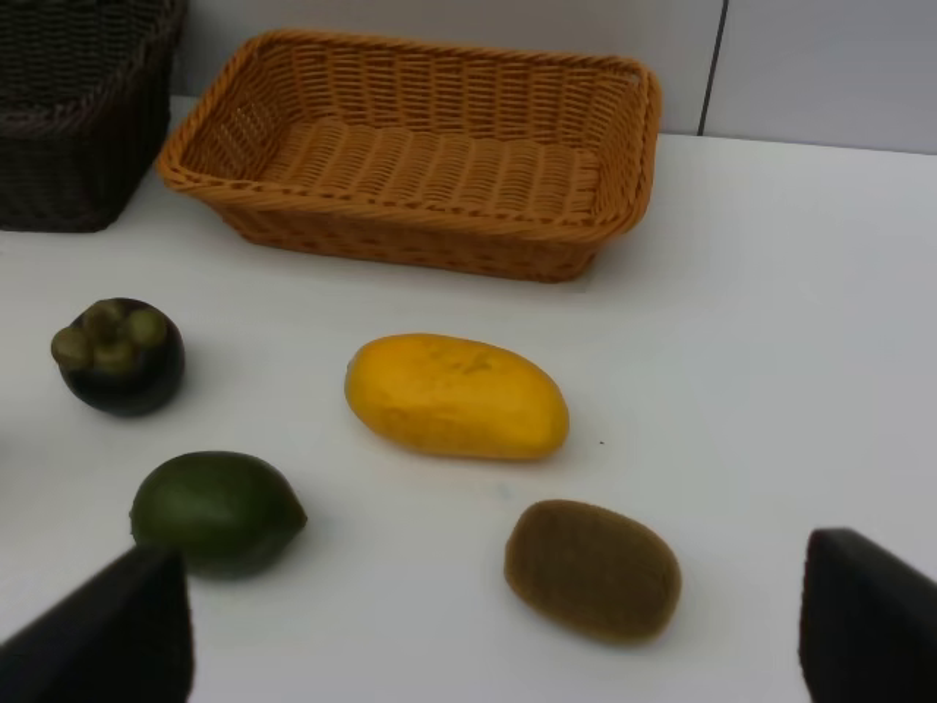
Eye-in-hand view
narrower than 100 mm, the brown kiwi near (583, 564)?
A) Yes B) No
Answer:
A
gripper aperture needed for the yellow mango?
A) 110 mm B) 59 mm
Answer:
B
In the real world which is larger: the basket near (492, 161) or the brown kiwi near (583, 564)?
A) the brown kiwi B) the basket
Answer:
B
